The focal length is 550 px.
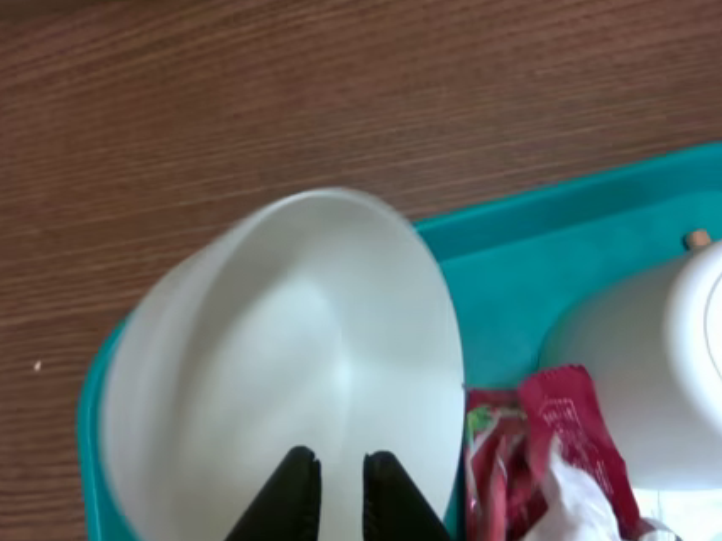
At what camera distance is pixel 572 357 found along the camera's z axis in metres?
0.178

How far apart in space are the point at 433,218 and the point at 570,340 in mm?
67

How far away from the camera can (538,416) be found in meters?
0.166

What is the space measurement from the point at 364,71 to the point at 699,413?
0.652 ft

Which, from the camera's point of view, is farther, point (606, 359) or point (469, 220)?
point (469, 220)

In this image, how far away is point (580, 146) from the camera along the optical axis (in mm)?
241

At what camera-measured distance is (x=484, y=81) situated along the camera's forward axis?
9.97 inches

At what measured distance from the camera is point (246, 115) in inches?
10.08

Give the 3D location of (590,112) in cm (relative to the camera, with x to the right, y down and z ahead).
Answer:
(10.1, -6.9, 24.5)

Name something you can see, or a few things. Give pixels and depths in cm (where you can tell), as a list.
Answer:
- shiny red crinkled wrapper (545, 440): 16.3 cm
- small round white bowl (293, 364)

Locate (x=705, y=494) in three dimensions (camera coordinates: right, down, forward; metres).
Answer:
(0.115, 0.075, 0.185)

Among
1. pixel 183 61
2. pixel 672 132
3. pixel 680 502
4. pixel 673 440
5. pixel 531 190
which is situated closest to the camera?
pixel 673 440

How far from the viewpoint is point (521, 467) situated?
165mm

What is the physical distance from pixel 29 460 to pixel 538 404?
0.196m

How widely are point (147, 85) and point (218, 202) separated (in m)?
0.075

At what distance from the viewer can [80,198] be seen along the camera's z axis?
249 mm

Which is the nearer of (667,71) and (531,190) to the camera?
(531,190)

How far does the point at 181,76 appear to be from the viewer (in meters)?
0.265
